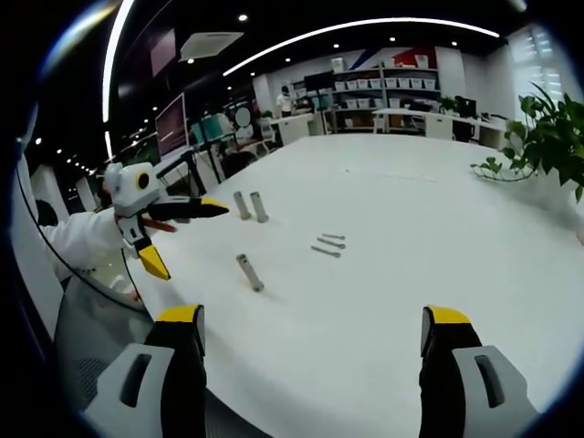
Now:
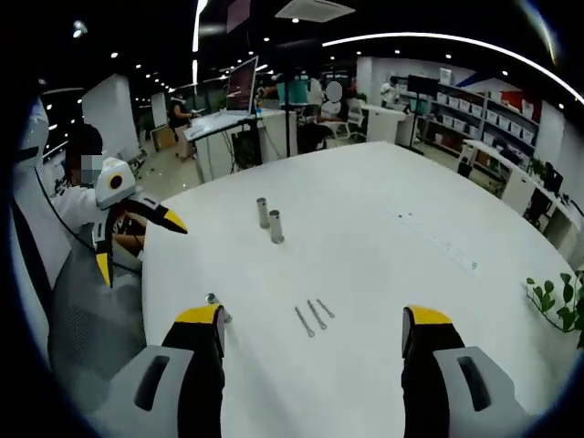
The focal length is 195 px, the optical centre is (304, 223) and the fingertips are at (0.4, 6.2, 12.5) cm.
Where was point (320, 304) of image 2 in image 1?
[328, 236]
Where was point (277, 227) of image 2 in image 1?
[261, 207]
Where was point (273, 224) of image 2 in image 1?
[256, 205]
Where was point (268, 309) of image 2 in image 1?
[290, 258]
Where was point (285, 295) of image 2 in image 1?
[296, 243]
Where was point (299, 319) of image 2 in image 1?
[318, 251]
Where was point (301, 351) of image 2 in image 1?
[331, 275]
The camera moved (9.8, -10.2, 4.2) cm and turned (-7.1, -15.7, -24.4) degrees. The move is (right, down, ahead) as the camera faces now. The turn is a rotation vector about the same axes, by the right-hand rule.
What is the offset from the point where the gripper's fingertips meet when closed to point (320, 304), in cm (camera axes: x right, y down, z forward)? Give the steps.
In image 1: (328, 236)
Lens distortion: too large to triangulate
Depth ~ 26.7 cm
Right of the camera ~ 2.4 cm
Down from the camera ~ 11.9 cm
From the fingertips = (right, down, depth) - fingertips = (2.4, 11.9, 26.7) - (0.4, 6.2, 12.5) = (2.0, 5.7, 14.2) cm
If I closed now, would that point be between the fingertips? no
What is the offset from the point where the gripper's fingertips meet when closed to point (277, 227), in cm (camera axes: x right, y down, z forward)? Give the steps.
In image 1: (261, 207)
Lens distortion: small
Corrected for the turn = (261, 207) rotated by (7.1, 15.7, 24.4) degrees = (329, 178)
Parallax in x = 329 - 277 = 52 px
Pixels from centre = 329 - 304 = 25 px
Depth = (focal length * move right - pixels from centre * move ahead) / parallax = (195 * 9.8 - 25 * 4.2) / 52 = (1911 - 105) / 52 = 1806 / 52 = 34.7 cm
Right of the camera = (x - centre x) * depth / focal length = (277 - 304) * 34.7 / 195 = -4.8 cm
Down from the camera = (y - centre y) * depth / focal length = (227 - 223) * 34.7 / 195 = 0.7 cm
From the fingertips = (right, down, depth) - fingertips = (-4.8, 0.7, 34.7) - (0.4, 6.2, 12.5) = (-5.2, -5.5, 22.2) cm
If I closed now, would that point be between the fingertips? no
